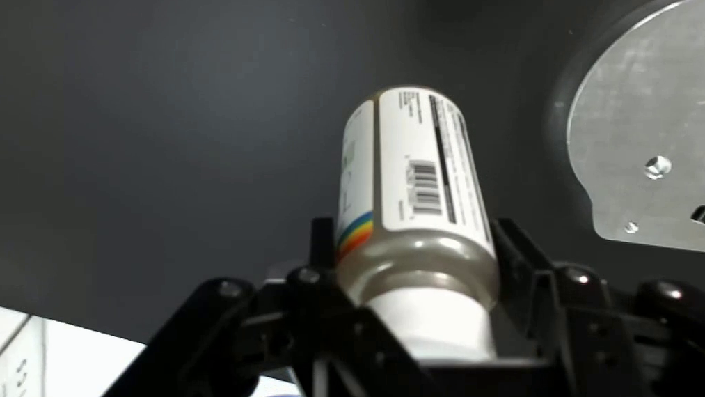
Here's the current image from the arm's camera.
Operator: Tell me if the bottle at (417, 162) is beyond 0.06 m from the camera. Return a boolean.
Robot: True
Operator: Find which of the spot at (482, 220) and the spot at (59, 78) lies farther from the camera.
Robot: The spot at (59, 78)
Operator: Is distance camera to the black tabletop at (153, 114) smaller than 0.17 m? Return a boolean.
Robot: False
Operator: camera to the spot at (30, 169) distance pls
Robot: Approximately 0.371 m
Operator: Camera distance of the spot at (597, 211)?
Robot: Approximately 0.353 m
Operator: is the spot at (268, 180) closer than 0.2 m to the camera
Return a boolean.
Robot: False
